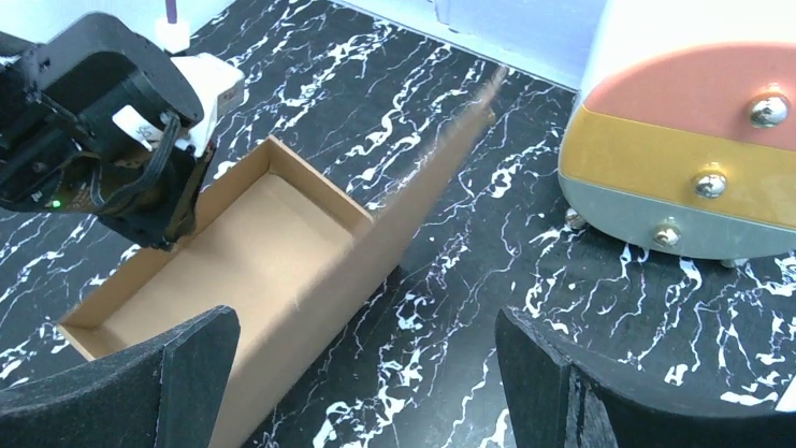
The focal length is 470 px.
To remove the metal knob located at (770, 106) from the shot by discarding one half, left or right, which half goes?
Answer:
right
To get the metal knob located at (770, 106) out of the picture by the shortest sideways route, do I slide it left or right?
Answer:
right
